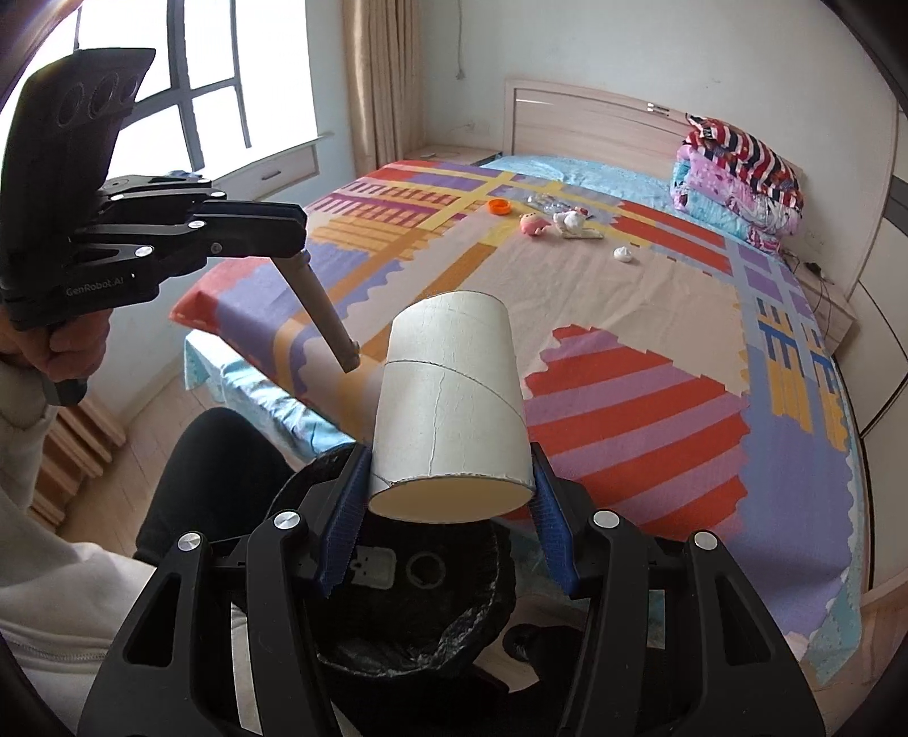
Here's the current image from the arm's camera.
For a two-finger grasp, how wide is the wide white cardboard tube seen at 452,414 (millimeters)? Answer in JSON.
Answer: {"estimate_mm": 51}
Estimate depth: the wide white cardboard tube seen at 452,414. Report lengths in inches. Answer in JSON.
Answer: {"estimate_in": 4.1}
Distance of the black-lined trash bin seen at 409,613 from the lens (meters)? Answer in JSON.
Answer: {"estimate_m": 0.344}
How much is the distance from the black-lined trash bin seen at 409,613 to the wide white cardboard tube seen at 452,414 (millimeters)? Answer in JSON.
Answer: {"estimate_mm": 371}
